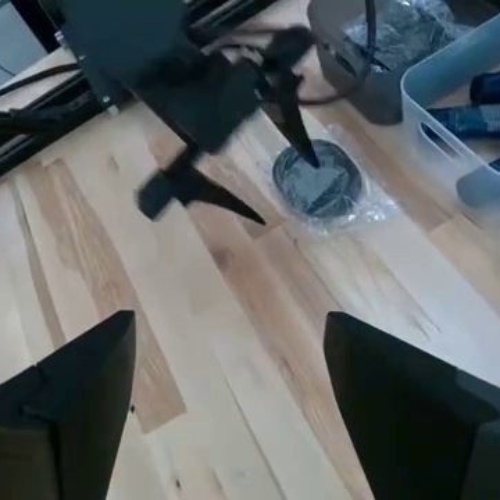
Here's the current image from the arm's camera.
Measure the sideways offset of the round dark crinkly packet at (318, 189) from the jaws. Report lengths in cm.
12.1 centimetres to the right
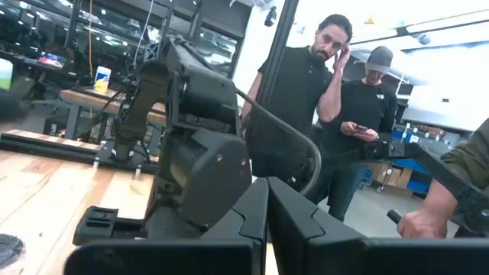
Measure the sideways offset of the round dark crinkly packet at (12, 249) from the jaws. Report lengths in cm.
32.2 centimetres to the left
